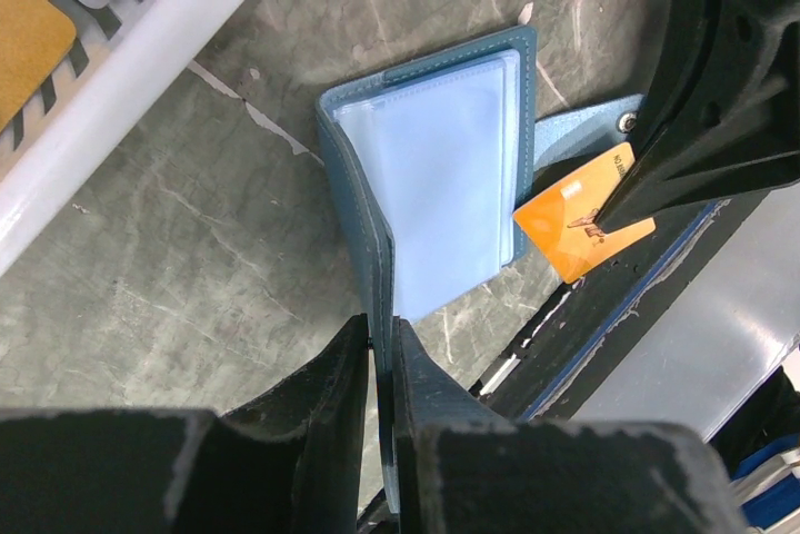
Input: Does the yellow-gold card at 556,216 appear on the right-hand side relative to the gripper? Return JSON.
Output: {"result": true}
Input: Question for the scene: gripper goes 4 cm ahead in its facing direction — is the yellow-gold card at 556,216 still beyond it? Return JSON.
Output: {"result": true}
